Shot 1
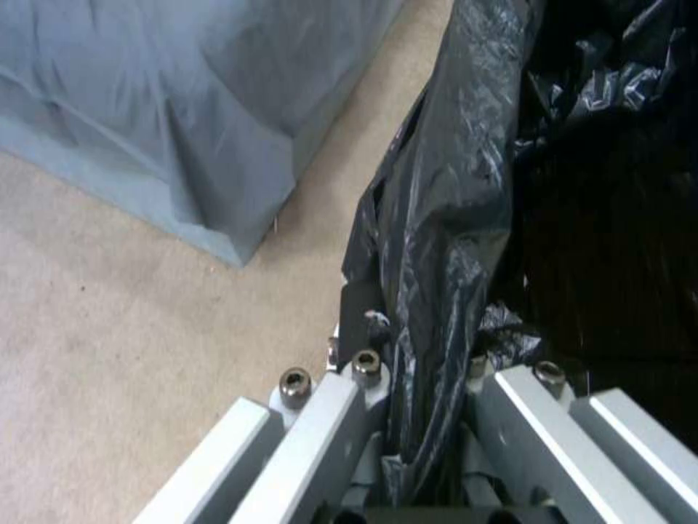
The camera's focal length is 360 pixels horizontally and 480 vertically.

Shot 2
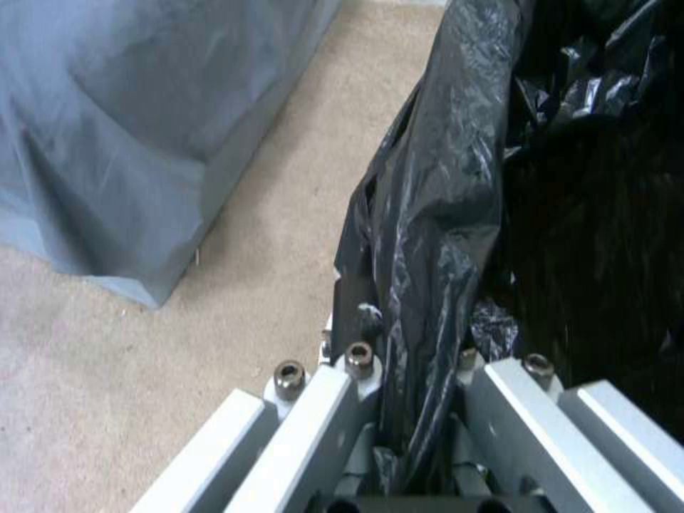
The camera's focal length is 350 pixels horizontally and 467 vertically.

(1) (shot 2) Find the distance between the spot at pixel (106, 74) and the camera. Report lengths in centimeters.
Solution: The distance from the camera to the spot at pixel (106, 74) is 32.2 cm.
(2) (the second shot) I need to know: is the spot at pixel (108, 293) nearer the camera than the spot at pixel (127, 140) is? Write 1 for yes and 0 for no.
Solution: 0
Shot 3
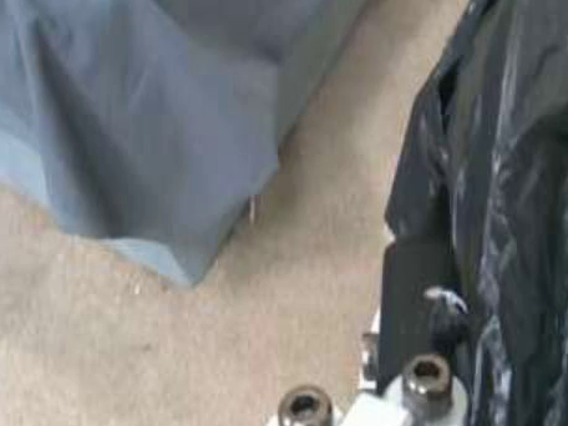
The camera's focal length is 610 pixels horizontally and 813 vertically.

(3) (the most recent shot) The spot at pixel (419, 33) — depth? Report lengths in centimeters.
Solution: Measured from the camera, the spot at pixel (419, 33) is 66.9 cm away.
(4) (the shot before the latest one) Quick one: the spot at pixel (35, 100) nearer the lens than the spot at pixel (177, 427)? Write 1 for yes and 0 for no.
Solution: 1
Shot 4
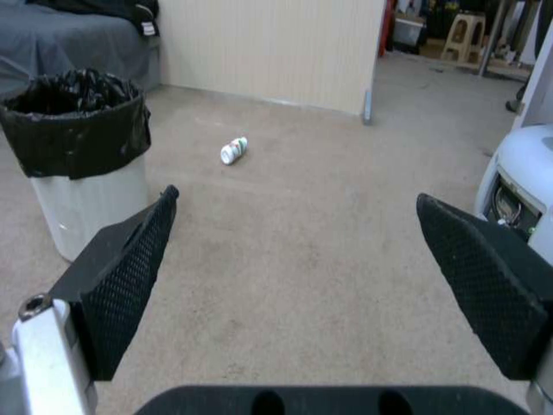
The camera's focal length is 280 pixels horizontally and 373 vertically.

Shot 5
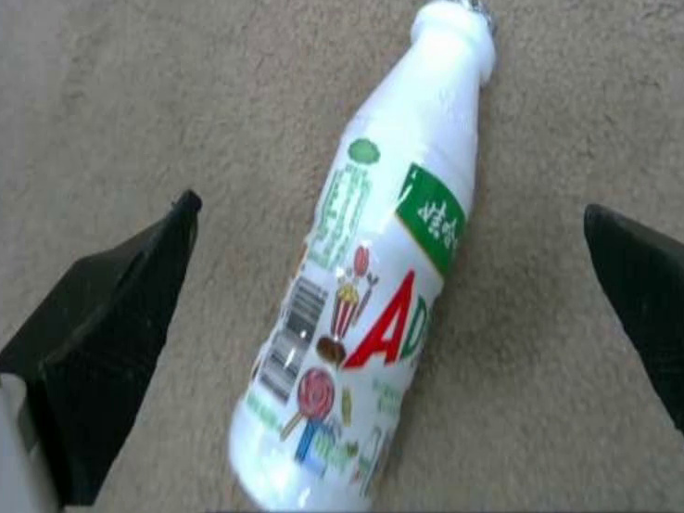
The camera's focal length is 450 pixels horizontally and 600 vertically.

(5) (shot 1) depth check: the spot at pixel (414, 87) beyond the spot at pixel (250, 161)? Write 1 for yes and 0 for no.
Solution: 1
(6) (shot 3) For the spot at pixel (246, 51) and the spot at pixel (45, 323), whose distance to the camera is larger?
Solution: Checking the spot at pixel (246, 51) against the spot at pixel (45, 323), the farther from the camera turns out to be the spot at pixel (45, 323).
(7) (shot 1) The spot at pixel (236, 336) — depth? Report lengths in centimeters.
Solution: In camera coordinates, the spot at pixel (236, 336) has a depth of 54.2 cm.
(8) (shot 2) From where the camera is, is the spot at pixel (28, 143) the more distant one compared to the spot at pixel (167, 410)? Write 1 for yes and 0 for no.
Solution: 0
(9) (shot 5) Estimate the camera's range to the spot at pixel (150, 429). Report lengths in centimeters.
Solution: The photo places the spot at pixel (150, 429) at a depth of 17.7 cm.
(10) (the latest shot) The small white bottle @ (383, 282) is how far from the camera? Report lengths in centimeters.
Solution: The camera's distance to the small white bottle @ (383, 282) comes out to 14.3 cm.
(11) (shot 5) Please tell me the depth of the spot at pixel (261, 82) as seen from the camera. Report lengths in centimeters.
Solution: Seen from the camera, the spot at pixel (261, 82) lies at a depth of 19.4 cm.
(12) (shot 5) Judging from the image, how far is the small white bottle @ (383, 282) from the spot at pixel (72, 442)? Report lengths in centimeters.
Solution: The actual distance between the small white bottle @ (383, 282) and the spot at pixel (72, 442) is close to 8.8 cm.
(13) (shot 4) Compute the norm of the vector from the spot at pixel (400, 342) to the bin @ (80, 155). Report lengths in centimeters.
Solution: Taking depth into account, the spot at pixel (400, 342) and the bin @ (80, 155) are 63.3 cm apart.
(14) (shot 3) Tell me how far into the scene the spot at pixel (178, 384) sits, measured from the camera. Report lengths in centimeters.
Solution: The depth of the spot at pixel (178, 384) is 55.3 cm.
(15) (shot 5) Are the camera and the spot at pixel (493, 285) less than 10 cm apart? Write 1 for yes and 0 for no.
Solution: 0
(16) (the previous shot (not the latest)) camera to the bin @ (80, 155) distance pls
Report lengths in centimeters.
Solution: The camera sees the bin @ (80, 155) at a depth of 50.8 cm.
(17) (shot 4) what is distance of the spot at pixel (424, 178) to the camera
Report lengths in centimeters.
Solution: The distance between the lens and the spot at pixel (424, 178) is 104.7 cm.
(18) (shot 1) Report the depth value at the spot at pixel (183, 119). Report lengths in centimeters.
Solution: The spot at pixel (183, 119) sits 38.4 cm from the camera.
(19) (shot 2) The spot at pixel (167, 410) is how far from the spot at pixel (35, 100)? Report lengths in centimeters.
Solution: The straight-line distance between the spot at pixel (35, 100) and the spot at pixel (167, 410) is 29.1 cm.
